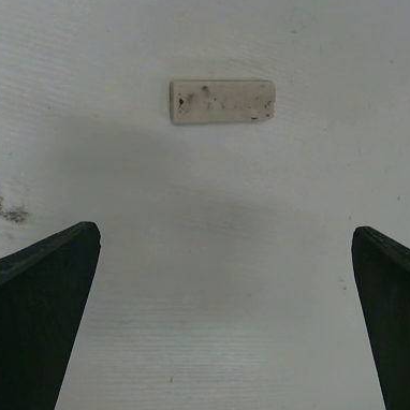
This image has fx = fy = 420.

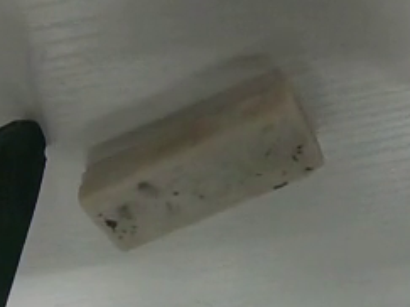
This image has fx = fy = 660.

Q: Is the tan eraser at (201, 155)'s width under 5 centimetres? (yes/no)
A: yes
